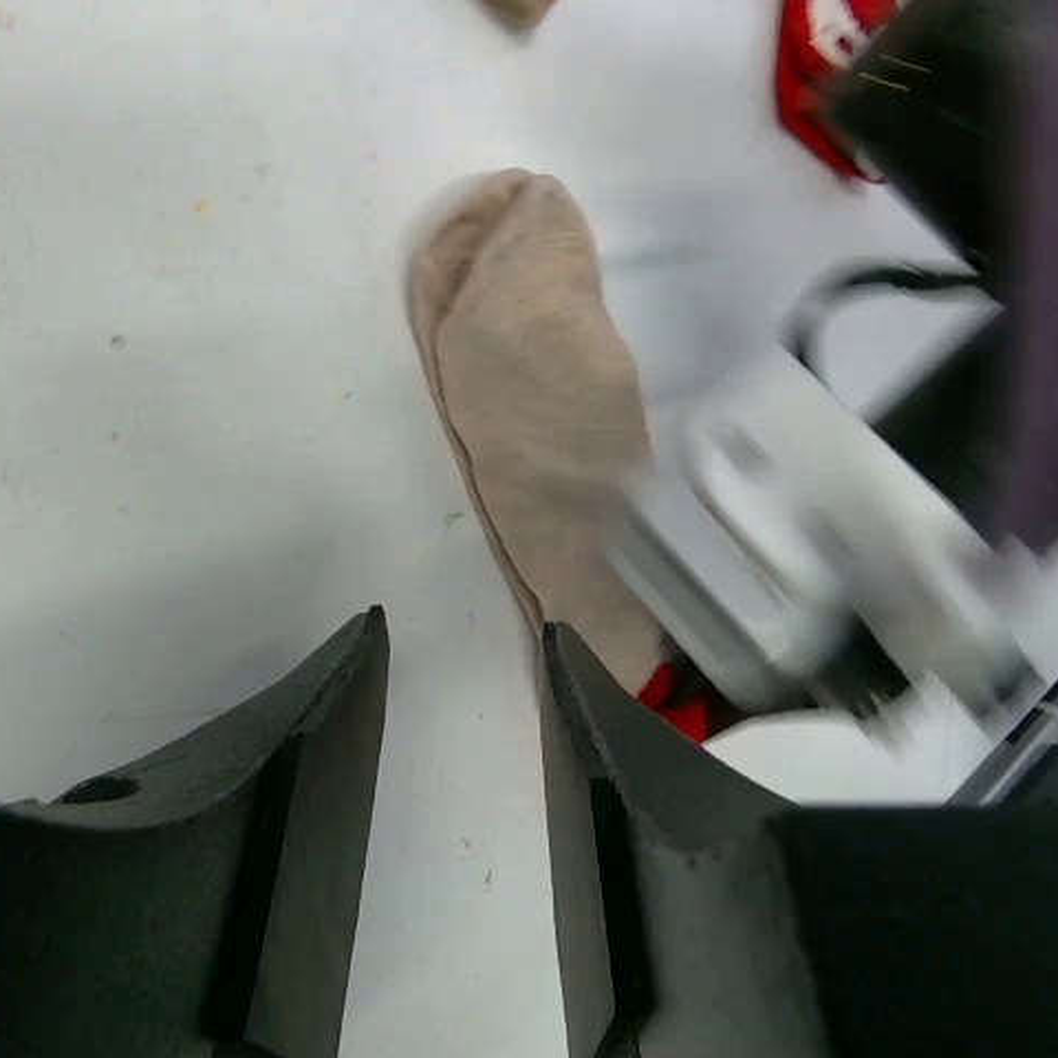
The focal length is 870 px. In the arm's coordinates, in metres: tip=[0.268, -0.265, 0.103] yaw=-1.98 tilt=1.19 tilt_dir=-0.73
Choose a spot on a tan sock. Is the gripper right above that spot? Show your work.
Tan sock: at (534, 419)
Spot straight below the gripper: (255, 656)
Gap right in the picture ≈ 0.076 m
Gap up in the picture ≈ 0.076 m
Picture right, in the arm's axes = (cos(yaw), sin(yaw)) = (cos(-1.98), sin(-1.98)) = (-0.398, -0.917)
Picture up, in the arm's axes = (-sin(yaw), cos(yaw)) = (0.917, -0.398)
Move = gap right × picture right + gap up × picture up = 0.076 × (-0.398, -0.917) + 0.076 × (0.917, -0.398) = (0.039, -0.100) m
New position = tip + move = (0.268, -0.265) + (0.039, -0.100) = (0.307, -0.365) m
Length of the move = √(0.039² + (-0.100)²) = 0.107 m
Lined up (within 0.02 m)? 0.107 ≥ 0.02, so no
